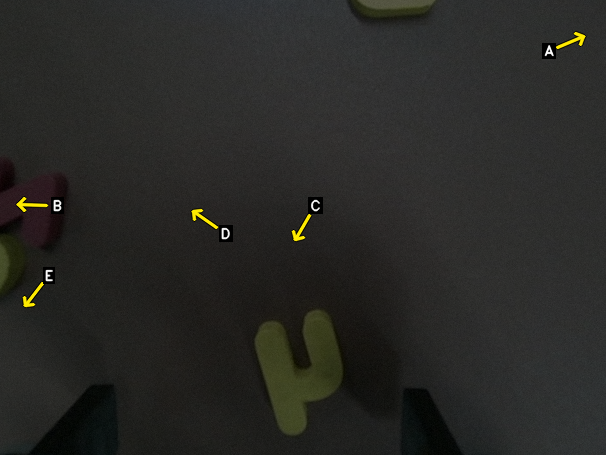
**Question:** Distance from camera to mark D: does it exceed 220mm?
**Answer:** No.

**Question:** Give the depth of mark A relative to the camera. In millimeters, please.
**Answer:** 139

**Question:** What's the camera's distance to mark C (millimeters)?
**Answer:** 148

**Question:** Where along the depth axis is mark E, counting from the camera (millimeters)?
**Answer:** 152

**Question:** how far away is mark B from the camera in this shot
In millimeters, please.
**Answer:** 139

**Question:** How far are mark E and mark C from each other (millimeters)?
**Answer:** 86

